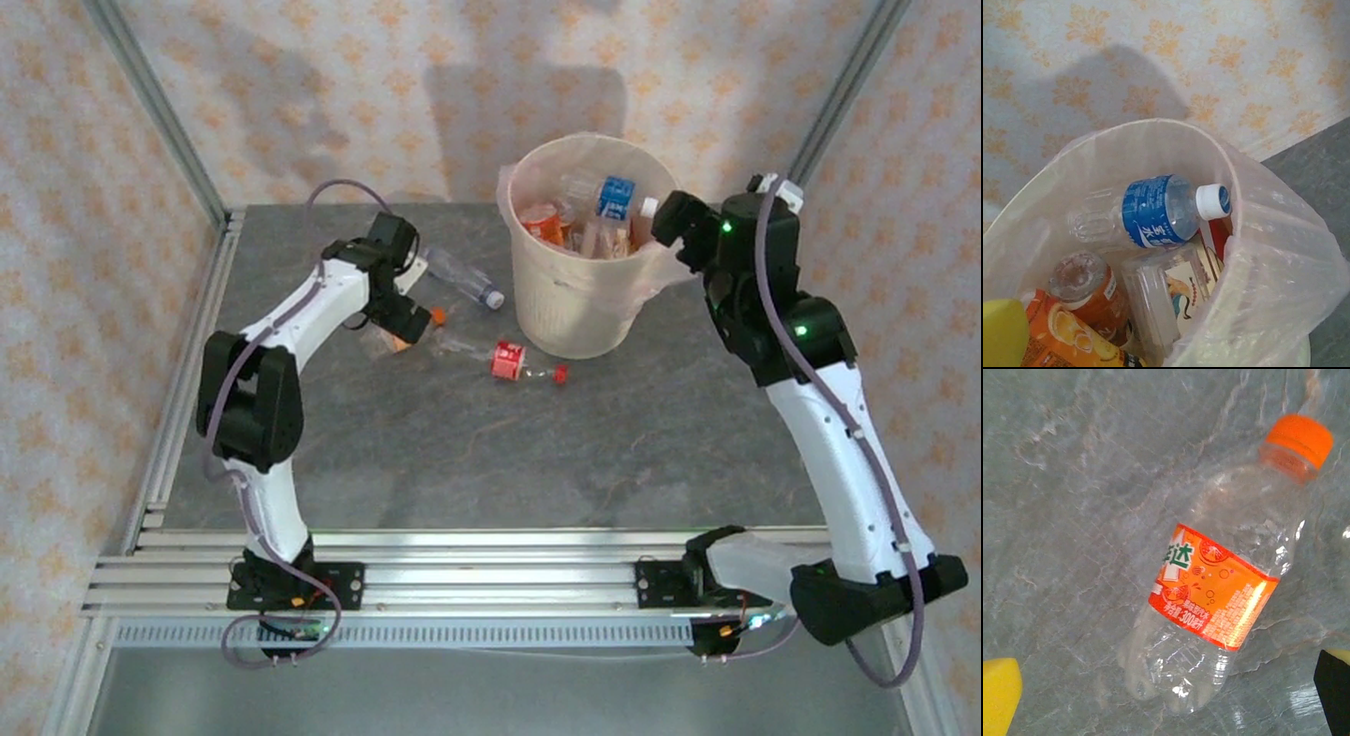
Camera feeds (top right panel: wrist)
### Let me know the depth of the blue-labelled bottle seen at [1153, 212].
approx. 12.5 inches

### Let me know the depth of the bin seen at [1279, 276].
approx. 8.6 inches

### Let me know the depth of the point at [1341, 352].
approx. 16.1 inches

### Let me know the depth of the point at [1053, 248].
approx. 15.7 inches

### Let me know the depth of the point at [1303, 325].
approx. 9.3 inches

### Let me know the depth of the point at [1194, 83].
approx. 20.9 inches

